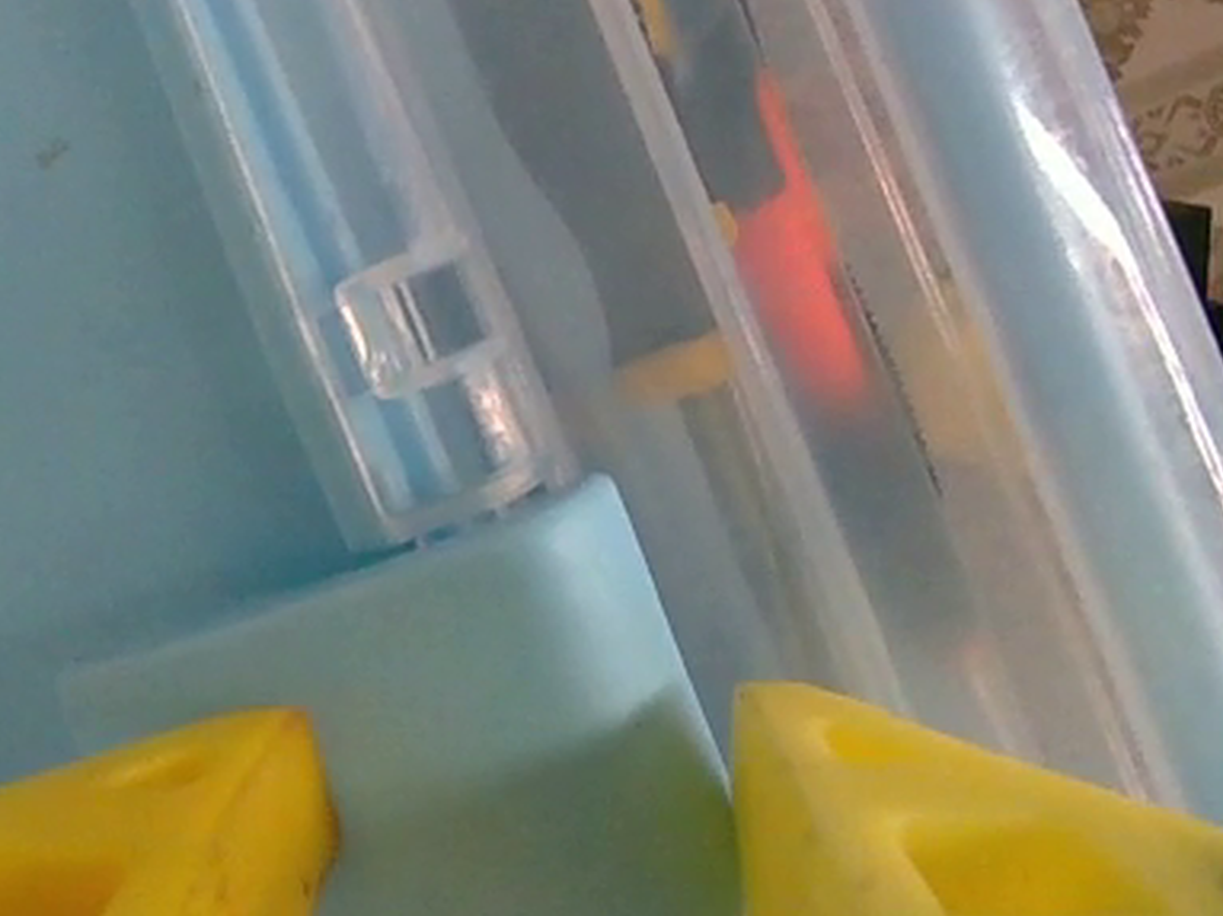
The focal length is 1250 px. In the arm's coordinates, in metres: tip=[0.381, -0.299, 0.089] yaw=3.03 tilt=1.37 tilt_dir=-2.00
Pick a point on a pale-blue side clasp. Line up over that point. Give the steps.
Pale-blue side clasp: pixel (480, 777)
Where the gripper would land: (513, 753)
Gap right in the picture ≈ -0.006 m
Gap up in the picture ≈ -0.004 m
Picture right, in the arm's axes = (cos(yaw), sin(yaw)) = (cos(3.03), sin(3.03)) = (-0.994, 0.111)
Picture up, in the arm's axes = (-sin(yaw), cos(yaw)) = (-0.111, -0.994)
Move = gap right * picture right + gap up * picture up = -0.006 * (-0.994, 0.111) + (-0.004) * (-0.111, -0.994) = (0.006, 0.003) m
New position = tip + move = (0.381, -0.299) + (0.006, 0.003) = (0.387, -0.296) m
Distance to move = sqrt(0.006^2 + 0.003^2) = 0.007 m
Lined up already (within 0.02 m)? 0.007 < 0.02, so yes
